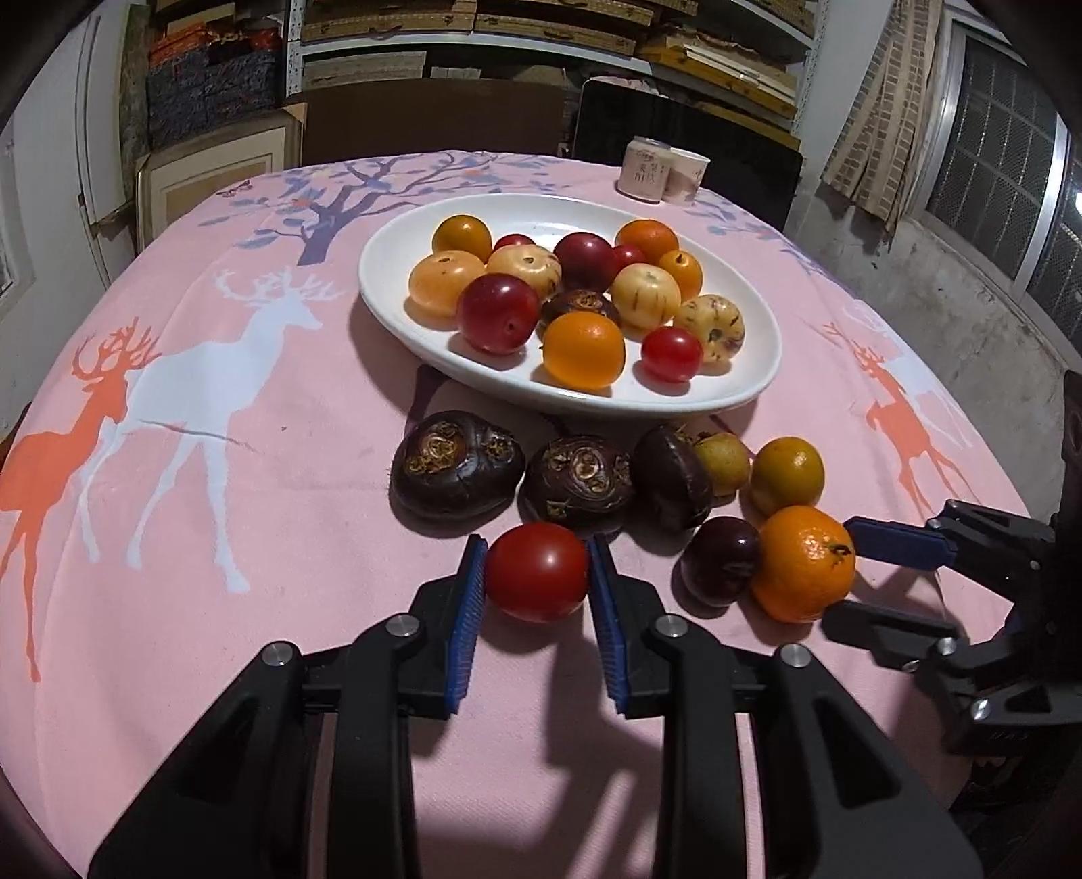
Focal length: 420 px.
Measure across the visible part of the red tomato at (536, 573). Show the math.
Real span ≈ 3.0 cm
Edge pixels: (536, 522), (536, 623)
Apparent span = 623 - 522 = 101 px
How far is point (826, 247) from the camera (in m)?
1.284
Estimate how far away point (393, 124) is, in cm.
94.7
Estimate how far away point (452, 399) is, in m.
0.182
